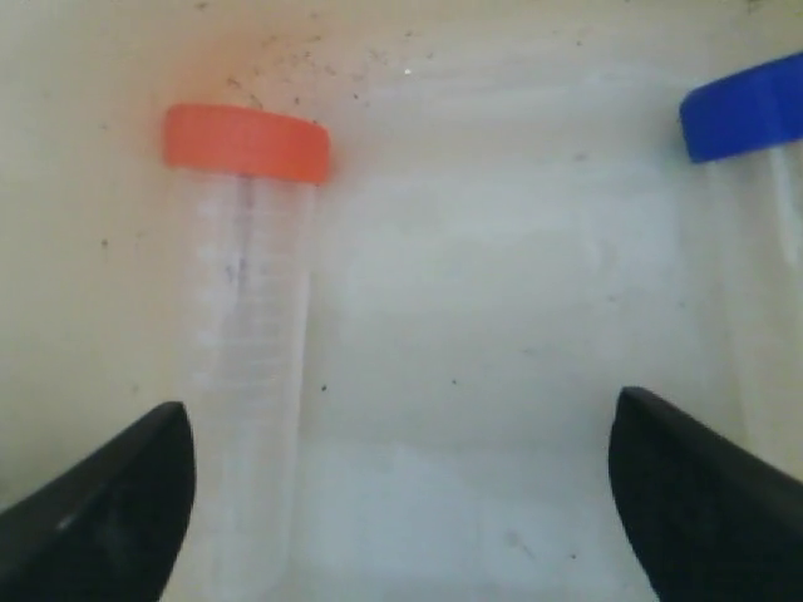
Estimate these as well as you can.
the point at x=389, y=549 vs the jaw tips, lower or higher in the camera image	lower
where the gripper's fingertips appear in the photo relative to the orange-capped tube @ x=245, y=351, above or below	below
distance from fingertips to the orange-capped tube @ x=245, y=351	2 inches
